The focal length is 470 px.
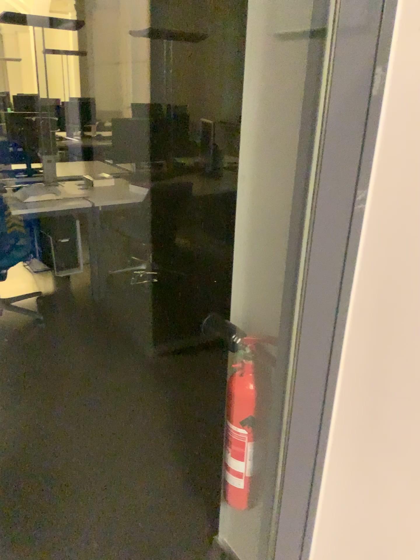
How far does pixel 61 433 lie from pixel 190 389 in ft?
2.25

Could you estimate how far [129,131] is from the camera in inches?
152

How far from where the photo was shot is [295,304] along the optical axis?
33.0 inches

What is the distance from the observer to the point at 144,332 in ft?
10.0

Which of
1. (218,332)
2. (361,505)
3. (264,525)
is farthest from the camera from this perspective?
(218,332)

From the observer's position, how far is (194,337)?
119 inches

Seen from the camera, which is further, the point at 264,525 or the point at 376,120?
the point at 264,525

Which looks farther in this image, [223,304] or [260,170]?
[223,304]

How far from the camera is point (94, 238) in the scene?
10.8ft

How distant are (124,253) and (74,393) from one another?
1.70m

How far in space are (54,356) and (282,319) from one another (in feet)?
7.19

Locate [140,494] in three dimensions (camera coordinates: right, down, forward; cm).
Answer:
(-27, 86, 182)

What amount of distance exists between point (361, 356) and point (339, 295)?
0.13m

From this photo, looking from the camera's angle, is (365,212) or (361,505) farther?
(361,505)

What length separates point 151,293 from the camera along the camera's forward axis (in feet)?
11.7

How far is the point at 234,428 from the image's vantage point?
114 cm

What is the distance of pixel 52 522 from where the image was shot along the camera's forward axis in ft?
5.54

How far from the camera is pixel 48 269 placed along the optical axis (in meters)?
3.47

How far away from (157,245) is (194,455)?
1879 mm

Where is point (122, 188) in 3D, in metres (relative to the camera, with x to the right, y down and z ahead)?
(-0.74, -0.73, 3.96)

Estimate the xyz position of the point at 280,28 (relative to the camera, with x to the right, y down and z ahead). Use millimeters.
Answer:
(141, -487, 925)

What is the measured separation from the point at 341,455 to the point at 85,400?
65.2 inches

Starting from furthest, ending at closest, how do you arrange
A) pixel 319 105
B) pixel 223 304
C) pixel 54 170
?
pixel 54 170 > pixel 223 304 > pixel 319 105
